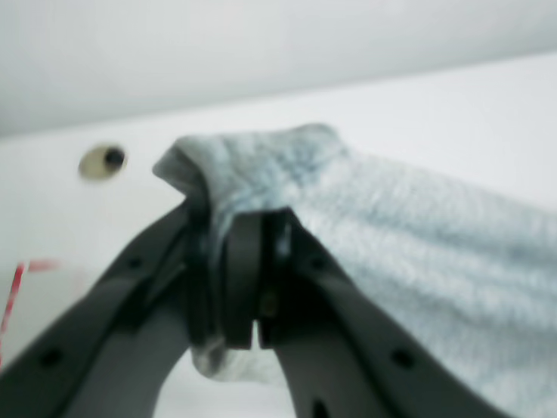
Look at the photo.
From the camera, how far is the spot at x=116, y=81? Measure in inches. 21.4 inches
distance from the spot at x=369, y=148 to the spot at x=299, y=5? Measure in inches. 7.3 inches
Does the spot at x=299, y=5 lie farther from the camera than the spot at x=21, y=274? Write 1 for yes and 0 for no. 1
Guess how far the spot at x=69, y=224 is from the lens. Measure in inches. 18.2 inches
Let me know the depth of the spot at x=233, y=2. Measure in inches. 19.0 inches
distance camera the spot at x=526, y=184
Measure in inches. 16.9 inches
